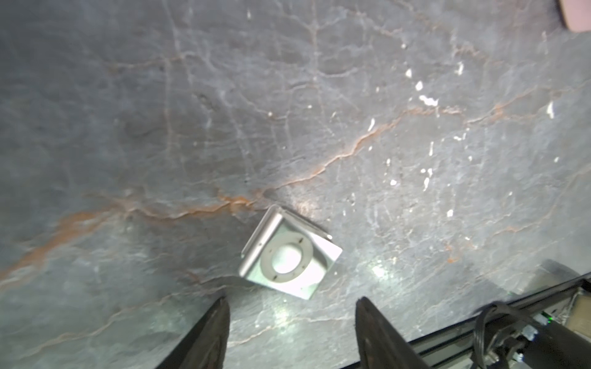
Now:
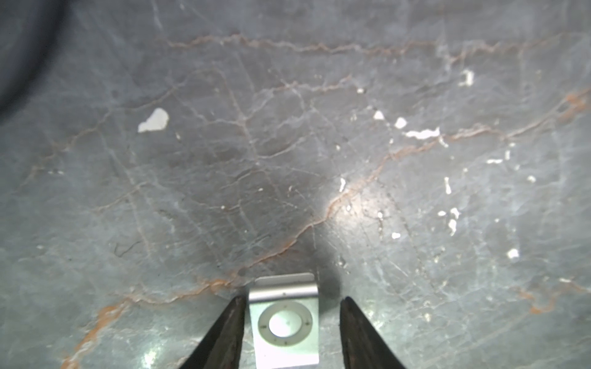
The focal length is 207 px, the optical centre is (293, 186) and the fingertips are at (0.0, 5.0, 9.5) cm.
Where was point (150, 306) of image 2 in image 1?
[147, 220]
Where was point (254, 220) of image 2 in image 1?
[295, 138]
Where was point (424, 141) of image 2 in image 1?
[427, 107]
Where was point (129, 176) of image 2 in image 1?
[175, 38]
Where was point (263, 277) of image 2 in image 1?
[286, 202]
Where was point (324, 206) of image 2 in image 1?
[354, 141]
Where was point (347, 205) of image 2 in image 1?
[370, 145]
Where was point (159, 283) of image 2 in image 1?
[169, 190]
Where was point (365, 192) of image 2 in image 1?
[384, 137]
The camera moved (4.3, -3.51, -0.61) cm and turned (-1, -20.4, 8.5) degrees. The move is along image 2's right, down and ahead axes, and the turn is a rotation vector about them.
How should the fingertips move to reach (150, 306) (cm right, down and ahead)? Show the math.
In image 1: (147, 220)
Lens distortion: small
Without the rotation = (147, 220) rotated by (1, 20.4, -8.5) degrees = (243, 224)
Parallax in x = 243 - 150 = 93 px
Pixels from centre = 243 - 293 = -50 px
Depth = (focal length * move right - pixels from centre * move ahead) / parallax = (207 * 4.3 - (-50) * (-0.61)) / 93 = (890.1 - 30.5) / 93 = 859.6 / 93 = 9.2 cm
Right of the camera ~ -6.4 cm
Down from the camera ~ 5.0 cm
From the fingertips = (right, down, depth) - fingertips = (-6.4, 5.0, 9.2) - (0.0, 5.0, 9.5) = (-6.4, 0.0, -0.3) cm
Between the fingers? no
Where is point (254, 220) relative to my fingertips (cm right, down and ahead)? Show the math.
In image 1: (295, 138)
Lens distortion: small
Without the rotation = (295, 138) rotated by (1, 20.4, -8.5) degrees = (364, 125)
Parallax in x = 364 - 254 = 110 px
Pixels from centre = 364 - 293 = 71 px
Depth = (focal length * move right - pixels from centre * move ahead) / parallax = (207 * 4.3 - 71 * (-0.61)) / 110 = (890.1 - (-43.31)) / 110 = 933.41 / 110 = 8.5 cm
Right of the camera = (x - centre x) * depth / focal length = (254 - 293) * 8.5 / 207 = -1.6 cm
Down from the camera = (y - centre y) * depth / focal length = (220 - 186) * 8.5 / 207 = 1.4 cm
From the fingertips = (right, down, depth) - fingertips = (-1.6, 1.4, 8.5) - (0.0, 5.0, 9.5) = (-1.6, -3.6, -1.0) cm
Between the fingers? no
